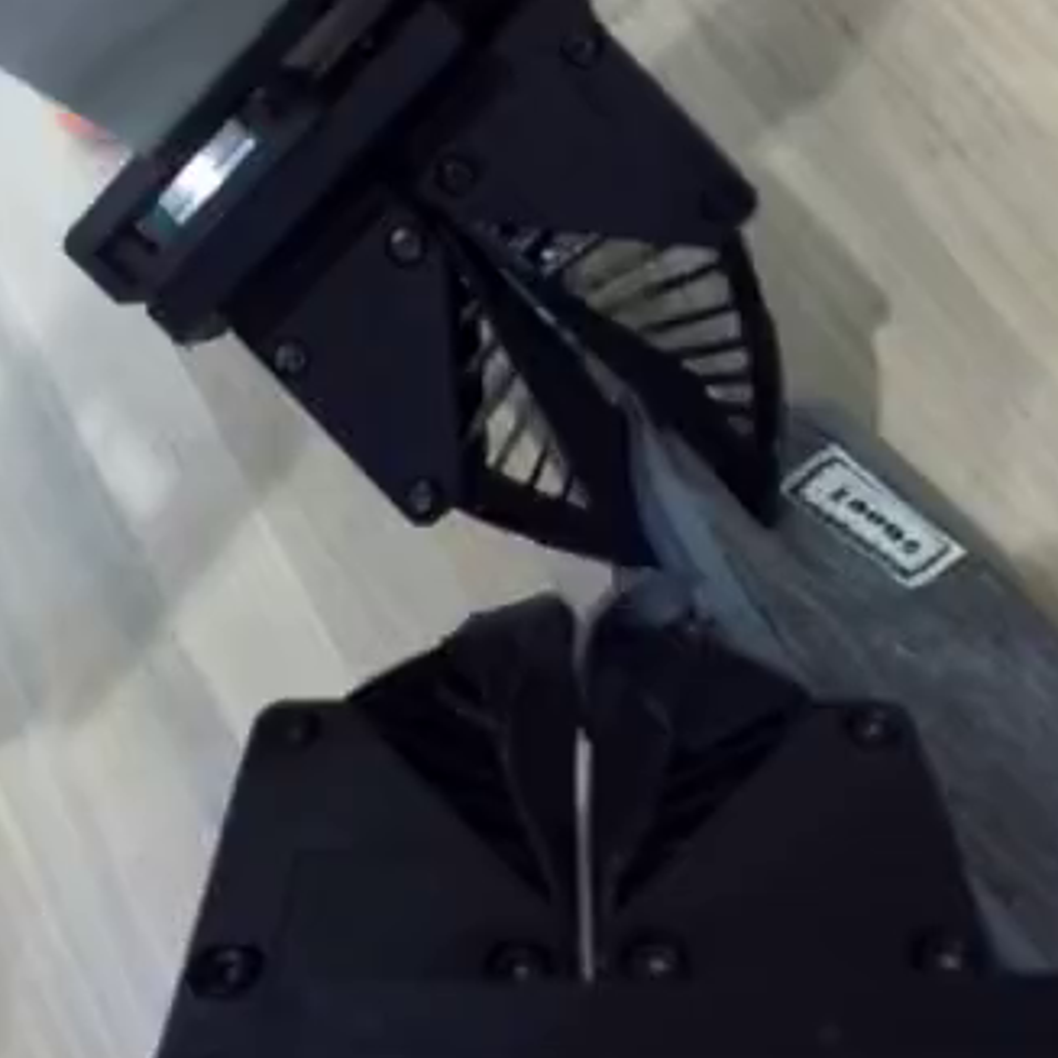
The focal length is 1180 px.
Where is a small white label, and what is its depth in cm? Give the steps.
Location: (829, 486)
Edge pixels: (803, 463), (939, 573)
Apparent size = sqrt((939 - 803)^2 + (573 - 463)^2) = 175 px
Actual size: about 3.6 cm
Distance from the camera = focal length * actual size / apparent size = 1180 * 3.6 / 175 = 24.3 cm
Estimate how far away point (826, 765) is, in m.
0.13
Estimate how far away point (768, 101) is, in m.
0.30
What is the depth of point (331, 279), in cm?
20.9
